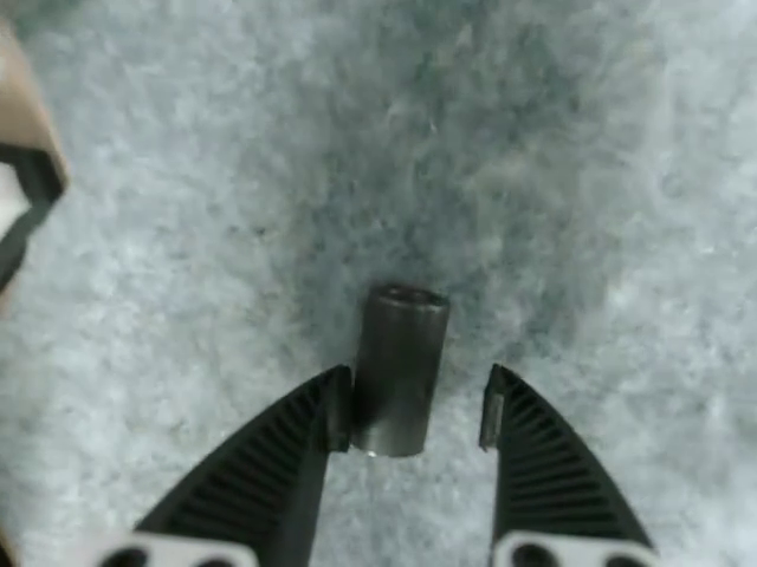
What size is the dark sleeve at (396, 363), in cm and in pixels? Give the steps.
Real size ~ 3.7 cm
Endpoints: (380, 454), (411, 286)
Size in pixels = sqrt((411 - 380)**2 + (454 - 286)**2) = 171 px
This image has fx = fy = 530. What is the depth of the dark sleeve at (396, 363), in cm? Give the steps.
Depth = focal length * real size / size in pixels = 530 * 3.7 / 171 = 11.5 cm
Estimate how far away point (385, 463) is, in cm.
12.7
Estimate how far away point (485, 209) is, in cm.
11.7
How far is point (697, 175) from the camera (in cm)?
11.8
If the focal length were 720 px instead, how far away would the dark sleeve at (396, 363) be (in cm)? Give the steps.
Depth = focal length * real size / size in pixels = 720 * 3.7 / 171 = 15.6 cm
